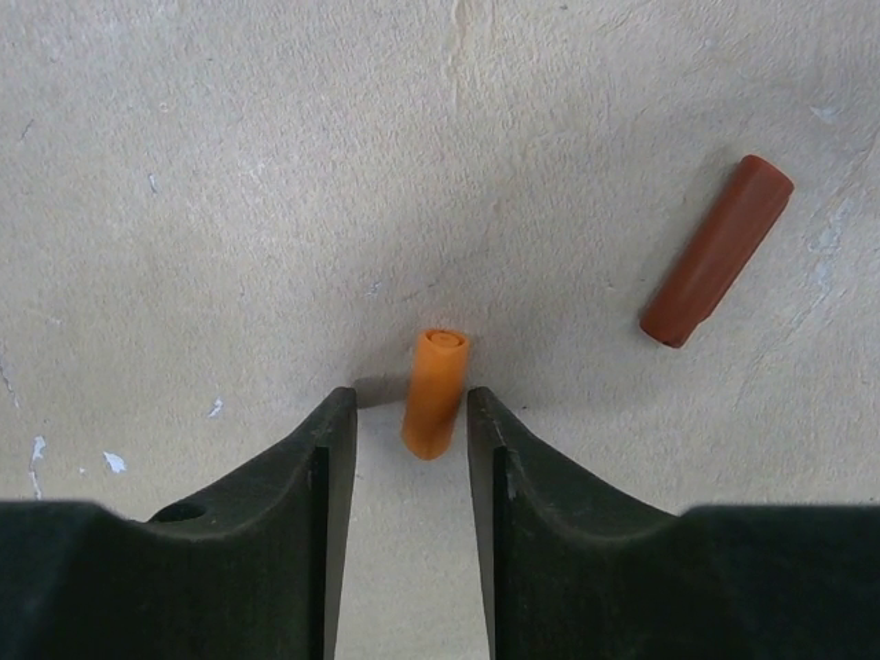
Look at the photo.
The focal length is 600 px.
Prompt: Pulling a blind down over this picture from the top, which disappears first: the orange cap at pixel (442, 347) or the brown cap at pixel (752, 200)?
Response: the brown cap

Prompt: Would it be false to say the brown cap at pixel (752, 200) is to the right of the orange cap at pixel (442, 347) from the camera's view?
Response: no

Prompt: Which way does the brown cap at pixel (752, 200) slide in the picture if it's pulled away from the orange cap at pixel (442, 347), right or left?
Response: right

